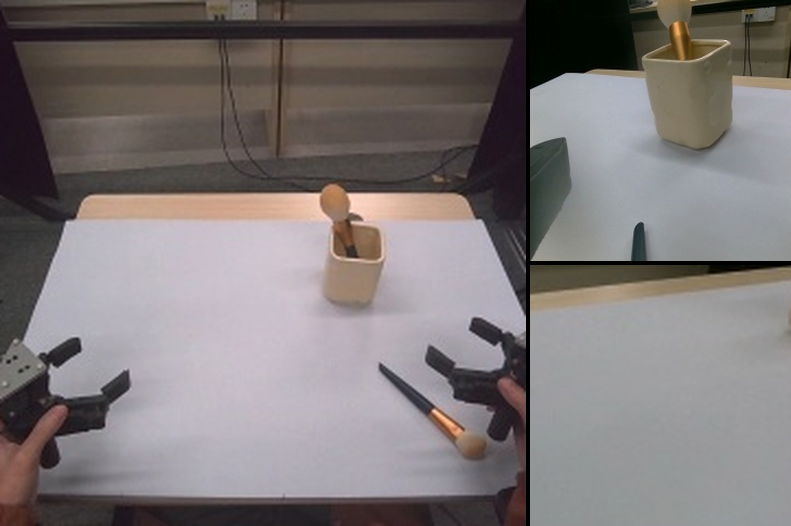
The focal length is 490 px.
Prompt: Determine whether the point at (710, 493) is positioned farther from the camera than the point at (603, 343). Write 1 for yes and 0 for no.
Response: 0

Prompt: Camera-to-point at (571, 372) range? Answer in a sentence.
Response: Looking through the camera, the point at (571, 372) is about 14.3 inches away.

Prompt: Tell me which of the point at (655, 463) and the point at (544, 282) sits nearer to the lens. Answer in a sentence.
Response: Comparing the point at (655, 463) and the point at (544, 282), the smaller distance from the camera belongs to the point at (655, 463).

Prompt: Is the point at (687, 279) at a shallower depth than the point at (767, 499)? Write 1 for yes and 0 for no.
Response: 0

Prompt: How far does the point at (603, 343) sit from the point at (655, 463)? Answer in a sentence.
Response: The straight-line distance between the point at (655, 463) and the point at (603, 343) is 6.3 inches.

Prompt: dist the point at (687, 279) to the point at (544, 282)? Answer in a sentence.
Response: The direct distance between the point at (687, 279) and the point at (544, 282) works out to 41.5 inches.

